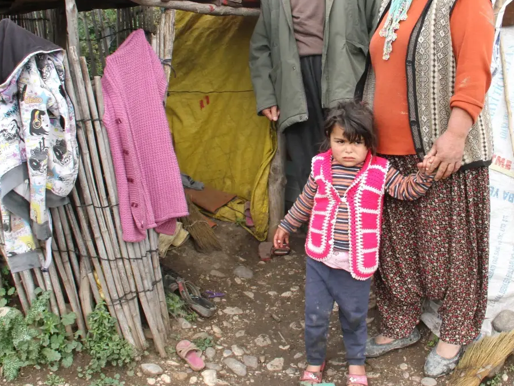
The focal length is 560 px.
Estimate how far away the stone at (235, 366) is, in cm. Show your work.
Opposite edges: (226, 357), (245, 375)
Physical size: about 13.6 cm
Size in the image = sqrt((245 - 226)^2 + (375 - 357)^2) = 26 px
Distance from the camera = focal length * physical size / size in the image = 560 * 13.6 / 26 = 292.9 cm
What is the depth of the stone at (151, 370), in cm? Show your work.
Opposite edges: (141, 369), (162, 369)
Physical size: about 11.0 cm
Size in the image = 162 - 141 = 21 px
Distance from the camera = focal length * physical size / size in the image = 560 * 11.0 / 21 = 293.3 cm
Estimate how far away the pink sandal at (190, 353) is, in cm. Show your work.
Opposite edges: (179, 341), (204, 368)
Physical size: about 19.2 cm
Size in the image = sqrt((204 - 179)^2 + (368 - 341)^2) = 37 px
Distance from the camera = focal length * physical size / size in the image = 560 * 19.2 / 37 = 290.6 cm
